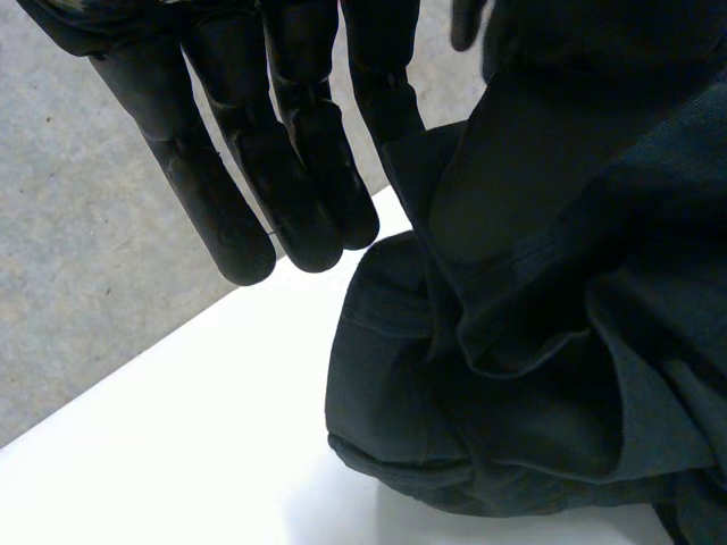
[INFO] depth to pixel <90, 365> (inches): 24.6
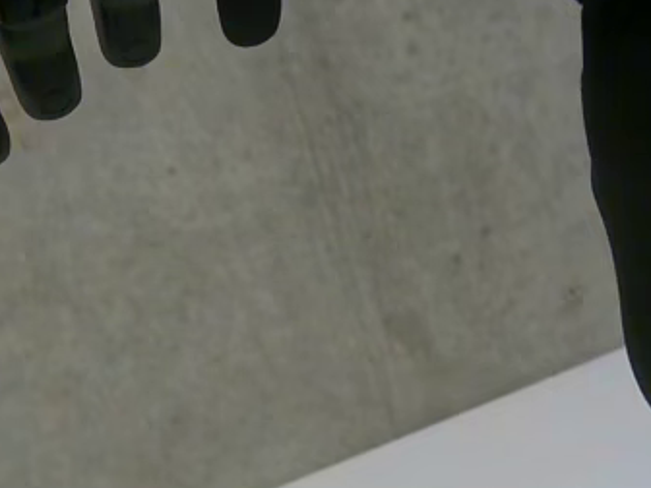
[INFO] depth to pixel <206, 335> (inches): 27.5
